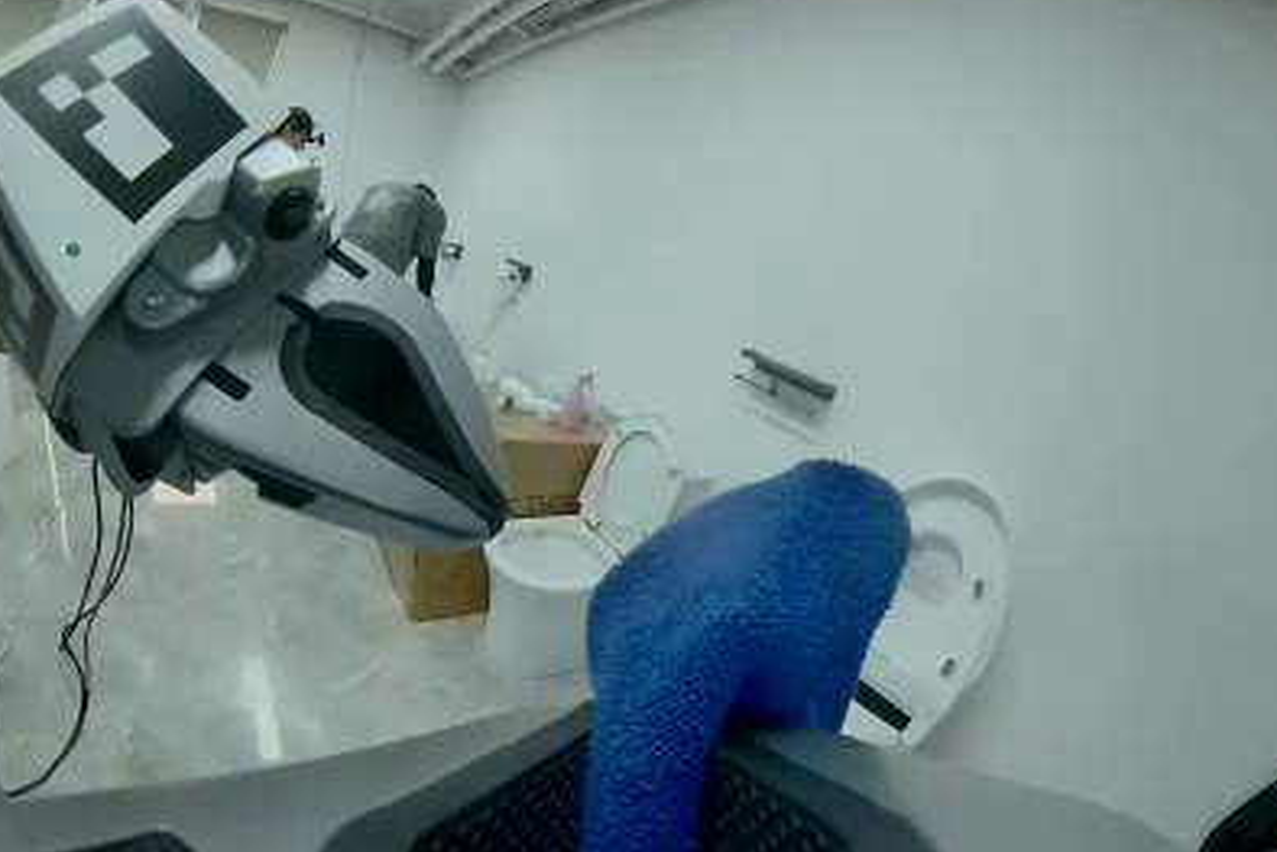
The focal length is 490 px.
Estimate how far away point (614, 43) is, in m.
2.173
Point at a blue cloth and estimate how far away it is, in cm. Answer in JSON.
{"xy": [750, 610], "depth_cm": 8.5}
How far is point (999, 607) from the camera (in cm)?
90.9
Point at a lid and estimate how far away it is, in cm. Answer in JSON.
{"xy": [640, 471], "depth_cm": 149.8}
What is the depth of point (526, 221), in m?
2.672
